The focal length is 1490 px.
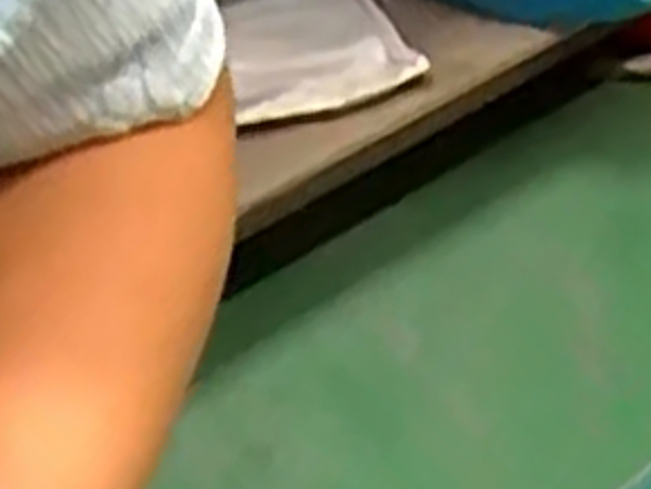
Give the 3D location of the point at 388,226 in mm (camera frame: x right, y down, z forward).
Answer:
(63, -18, 1476)

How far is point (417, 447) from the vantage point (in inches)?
47.89

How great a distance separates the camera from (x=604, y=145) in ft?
5.075

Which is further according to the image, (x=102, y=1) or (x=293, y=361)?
(x=293, y=361)

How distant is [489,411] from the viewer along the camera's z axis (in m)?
1.252

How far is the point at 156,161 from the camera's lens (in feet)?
1.186

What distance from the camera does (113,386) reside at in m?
0.337

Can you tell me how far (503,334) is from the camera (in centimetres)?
133.9

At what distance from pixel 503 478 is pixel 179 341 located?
0.861m

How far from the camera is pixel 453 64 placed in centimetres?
125.3

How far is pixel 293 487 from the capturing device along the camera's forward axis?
3.868 feet

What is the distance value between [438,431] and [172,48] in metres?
0.901

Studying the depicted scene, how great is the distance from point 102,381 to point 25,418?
0.75 inches

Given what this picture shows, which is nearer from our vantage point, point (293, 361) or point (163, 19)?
point (163, 19)

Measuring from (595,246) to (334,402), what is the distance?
32.1 centimetres

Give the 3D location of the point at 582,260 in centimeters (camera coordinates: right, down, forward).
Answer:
(24.4, 1.5, 140.7)

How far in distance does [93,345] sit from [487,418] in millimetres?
936

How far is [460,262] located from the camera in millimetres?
1430

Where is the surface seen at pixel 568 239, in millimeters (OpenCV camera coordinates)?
(237, -4, 1441)

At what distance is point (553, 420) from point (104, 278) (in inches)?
36.35
